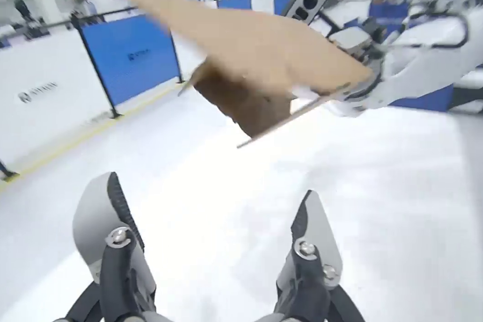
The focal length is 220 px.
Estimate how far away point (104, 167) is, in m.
1.954
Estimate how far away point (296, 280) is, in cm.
8.0
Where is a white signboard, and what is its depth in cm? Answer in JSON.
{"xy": [26, 94], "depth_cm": 202.7}
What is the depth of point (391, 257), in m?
0.305
